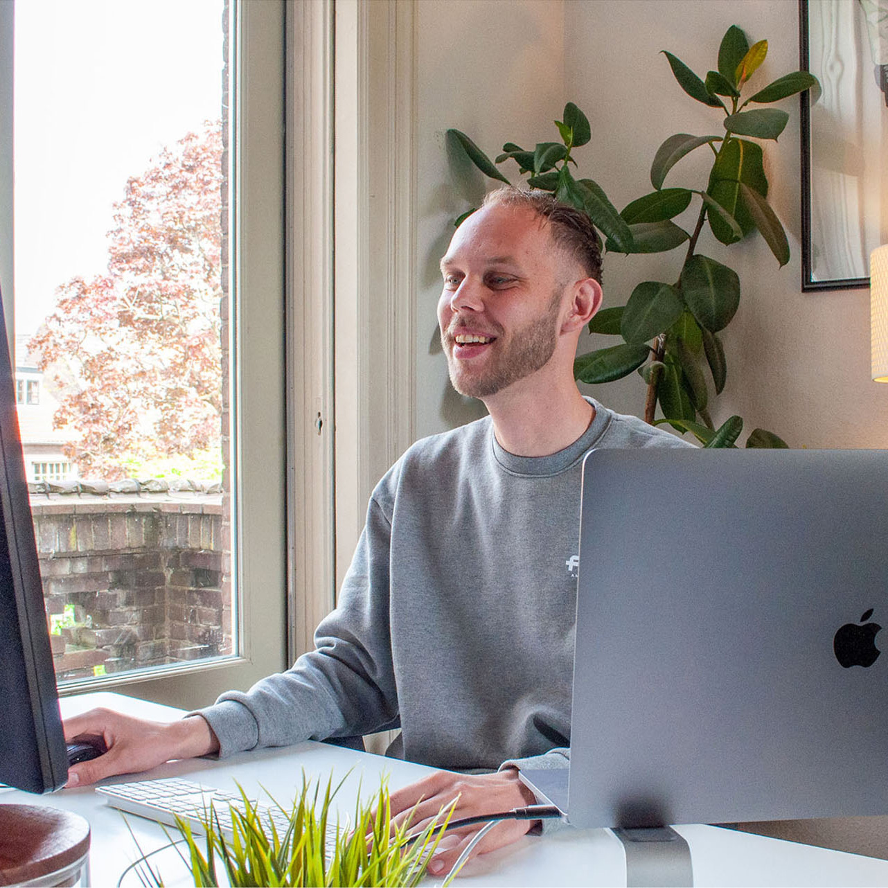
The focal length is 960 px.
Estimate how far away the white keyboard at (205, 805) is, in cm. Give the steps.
Edge pixels: (103, 785), (284, 838)
Real span: about 18.6 cm
Span in pixels = sqrt((284 - 103)^2 + (838 - 785)^2) = 189 px
Distance from the camera = focal length * real span / span in pixels = 960 * 18.6 / 189 = 94.5 cm
